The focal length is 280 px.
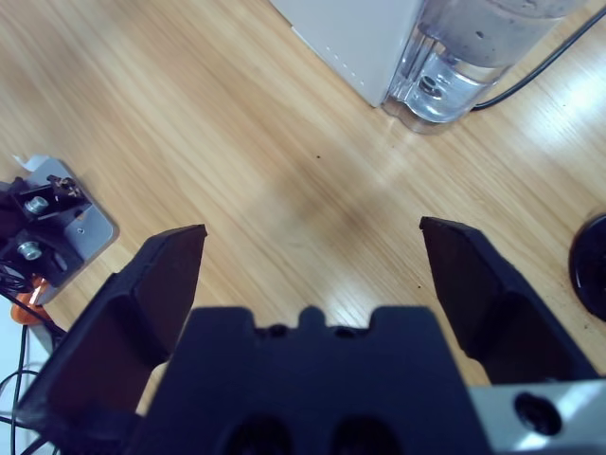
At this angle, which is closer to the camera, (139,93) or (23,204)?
(23,204)

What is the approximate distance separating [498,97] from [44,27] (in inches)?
19.91

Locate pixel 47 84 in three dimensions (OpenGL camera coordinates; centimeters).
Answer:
(-28.7, 17.0, -29.6)

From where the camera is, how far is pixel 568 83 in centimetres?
28.3

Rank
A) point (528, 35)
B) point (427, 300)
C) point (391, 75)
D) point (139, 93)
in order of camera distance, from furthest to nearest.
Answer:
point (139, 93) > point (427, 300) > point (391, 75) > point (528, 35)

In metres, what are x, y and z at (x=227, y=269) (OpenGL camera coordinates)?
(-0.081, -0.028, -0.274)

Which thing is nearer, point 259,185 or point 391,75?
point 391,75

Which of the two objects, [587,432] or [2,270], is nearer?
[587,432]

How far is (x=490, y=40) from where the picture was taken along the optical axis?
0.161m

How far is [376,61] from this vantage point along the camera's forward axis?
0.230m

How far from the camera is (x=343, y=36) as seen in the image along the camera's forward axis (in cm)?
23.8

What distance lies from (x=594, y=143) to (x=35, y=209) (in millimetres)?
539

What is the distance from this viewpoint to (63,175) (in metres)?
0.278

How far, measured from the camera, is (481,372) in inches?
9.71

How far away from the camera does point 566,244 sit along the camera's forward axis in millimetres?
269

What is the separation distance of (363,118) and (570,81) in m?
0.223

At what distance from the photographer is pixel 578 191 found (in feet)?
0.897

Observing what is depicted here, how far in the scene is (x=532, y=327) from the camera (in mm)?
67

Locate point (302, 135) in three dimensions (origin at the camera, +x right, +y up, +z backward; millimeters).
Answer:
(-9, 107, -284)

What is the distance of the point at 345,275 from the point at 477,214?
142mm

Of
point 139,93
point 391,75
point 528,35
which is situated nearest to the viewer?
point 528,35

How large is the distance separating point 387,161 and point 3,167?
0.407m

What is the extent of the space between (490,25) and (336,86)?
0.524 feet
